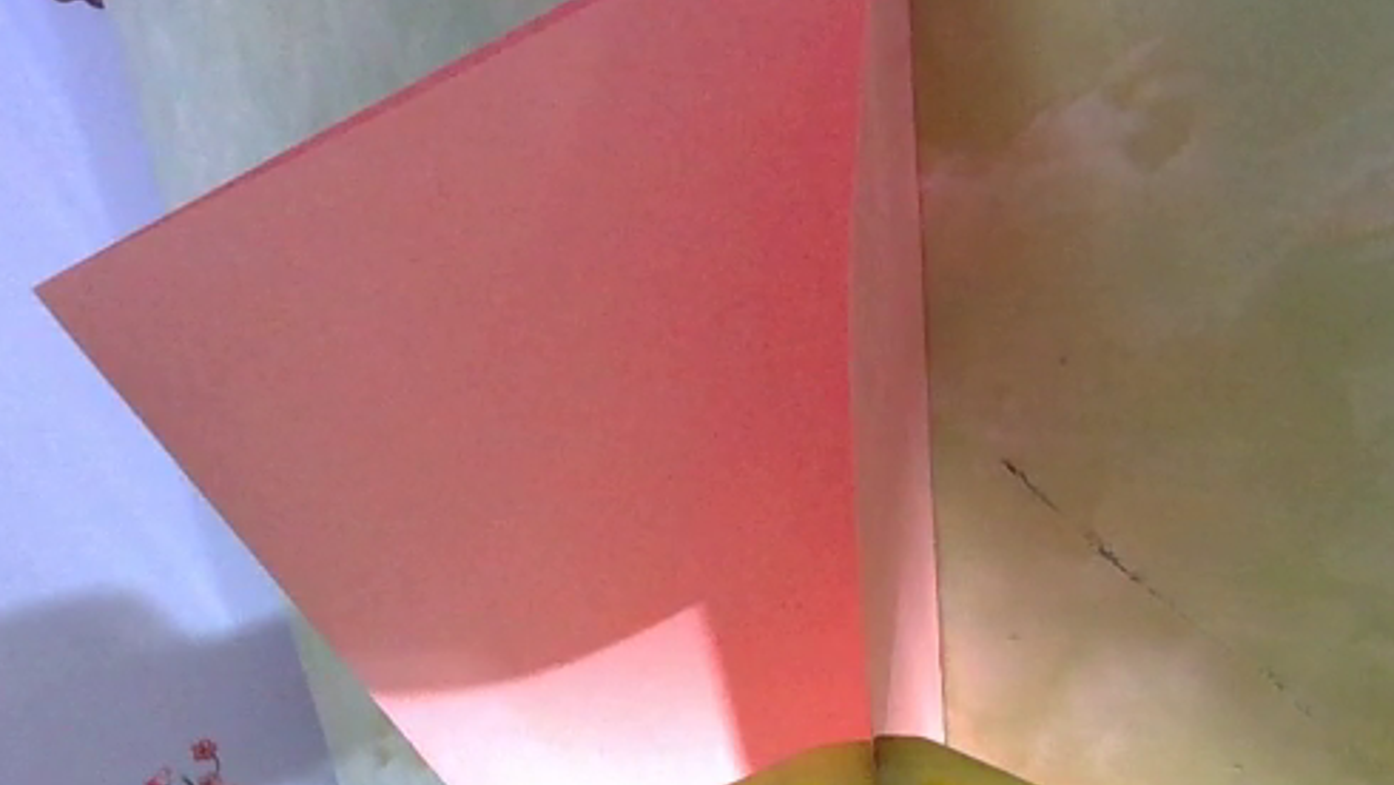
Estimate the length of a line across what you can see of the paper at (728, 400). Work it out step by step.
Real span: about 8.8 cm
Opposite edges: (473, 54), (941, 689)
Span in the image = sqrt((941 - 473)^2 + (689 - 54)^2) = 789 px
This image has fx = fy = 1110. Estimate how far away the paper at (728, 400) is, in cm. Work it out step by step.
Depth = focal length * real span / span in the image = 1110 * 8.8 / 789 = 12.4 cm
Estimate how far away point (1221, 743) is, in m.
0.100
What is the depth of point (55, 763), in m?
0.565
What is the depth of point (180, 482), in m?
0.603
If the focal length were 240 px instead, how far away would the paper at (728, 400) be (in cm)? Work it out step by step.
Depth = focal length * real span / span in the image = 240 * 8.8 / 789 = 2.7 cm
